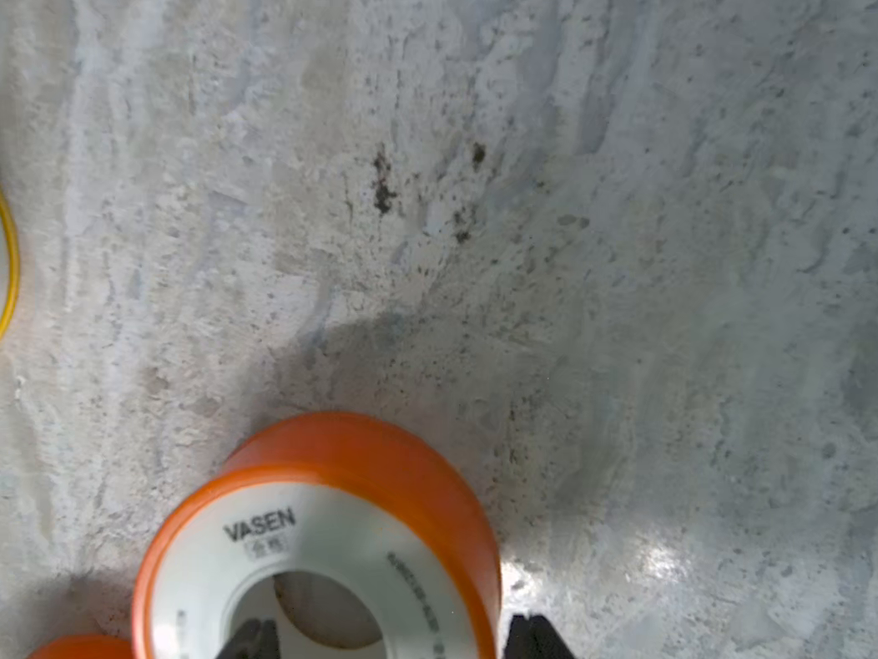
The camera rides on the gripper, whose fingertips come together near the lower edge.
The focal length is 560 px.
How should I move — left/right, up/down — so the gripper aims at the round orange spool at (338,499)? 1 cm to the left, then 2 cm up.
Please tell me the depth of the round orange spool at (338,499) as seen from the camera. 9 cm.
